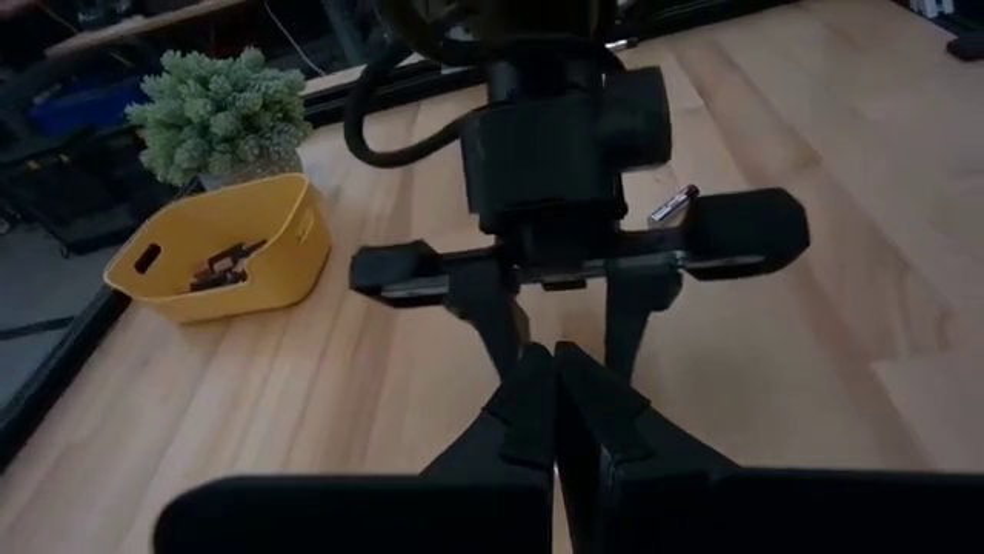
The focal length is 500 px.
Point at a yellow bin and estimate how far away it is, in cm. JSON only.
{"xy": [268, 208], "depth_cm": 41.6}
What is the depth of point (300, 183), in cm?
39.5
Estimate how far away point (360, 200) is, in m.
0.46
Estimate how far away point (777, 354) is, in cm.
24.4
